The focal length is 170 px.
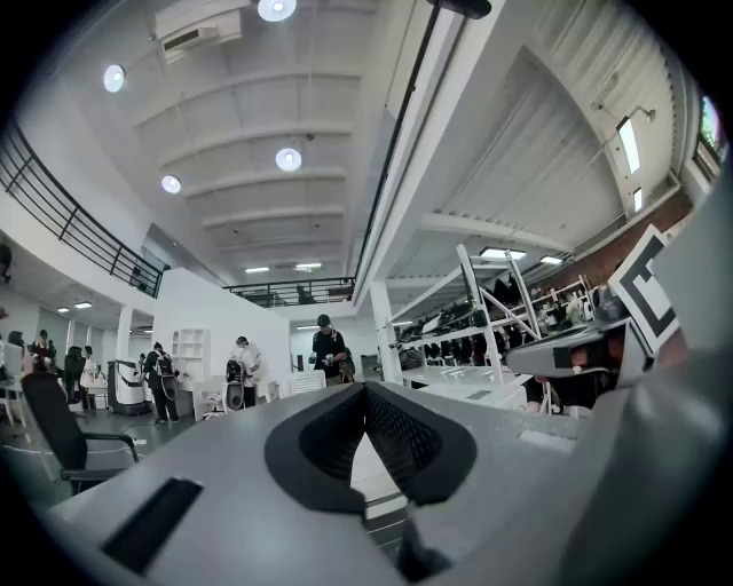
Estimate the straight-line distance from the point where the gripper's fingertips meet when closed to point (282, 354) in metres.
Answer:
3.54

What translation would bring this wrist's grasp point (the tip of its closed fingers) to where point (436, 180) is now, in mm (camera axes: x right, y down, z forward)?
(589, -1020, 1124)

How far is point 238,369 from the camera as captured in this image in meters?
2.27

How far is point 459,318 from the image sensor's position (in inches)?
50.40

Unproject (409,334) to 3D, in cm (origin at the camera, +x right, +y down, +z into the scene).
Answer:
(55.0, 48.9, 210.1)

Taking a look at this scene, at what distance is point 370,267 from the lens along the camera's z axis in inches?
116.03

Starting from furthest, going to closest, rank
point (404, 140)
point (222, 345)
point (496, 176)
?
point (222, 345)
point (496, 176)
point (404, 140)

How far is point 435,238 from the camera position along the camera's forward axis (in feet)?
7.89

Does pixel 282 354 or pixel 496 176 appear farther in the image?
pixel 282 354

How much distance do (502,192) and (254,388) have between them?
4.55m

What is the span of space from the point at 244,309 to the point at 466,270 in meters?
3.84

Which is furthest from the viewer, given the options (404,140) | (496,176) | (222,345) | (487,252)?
(222,345)

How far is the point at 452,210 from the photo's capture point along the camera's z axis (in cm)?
188.2

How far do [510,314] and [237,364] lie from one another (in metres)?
3.44

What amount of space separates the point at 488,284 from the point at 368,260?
186.8 centimetres

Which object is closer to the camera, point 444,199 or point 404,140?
point 404,140

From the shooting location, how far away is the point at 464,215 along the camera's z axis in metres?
1.98

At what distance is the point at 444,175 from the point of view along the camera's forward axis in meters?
1.19

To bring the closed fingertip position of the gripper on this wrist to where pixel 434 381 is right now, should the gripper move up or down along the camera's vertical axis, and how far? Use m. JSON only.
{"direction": "down", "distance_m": 0.819}

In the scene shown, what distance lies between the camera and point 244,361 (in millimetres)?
2447

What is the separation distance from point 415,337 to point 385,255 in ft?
3.68

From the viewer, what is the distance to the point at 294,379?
1.41m

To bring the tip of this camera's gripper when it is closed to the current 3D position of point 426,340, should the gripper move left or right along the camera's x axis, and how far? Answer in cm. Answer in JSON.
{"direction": "right", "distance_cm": 58.9}

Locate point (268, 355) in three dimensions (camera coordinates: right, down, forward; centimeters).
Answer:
(-184.7, 114.3, 297.9)

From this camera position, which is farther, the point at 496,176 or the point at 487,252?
the point at 487,252

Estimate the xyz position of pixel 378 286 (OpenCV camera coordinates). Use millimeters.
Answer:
(230, -158, 3015)

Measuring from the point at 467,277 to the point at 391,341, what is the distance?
1842mm
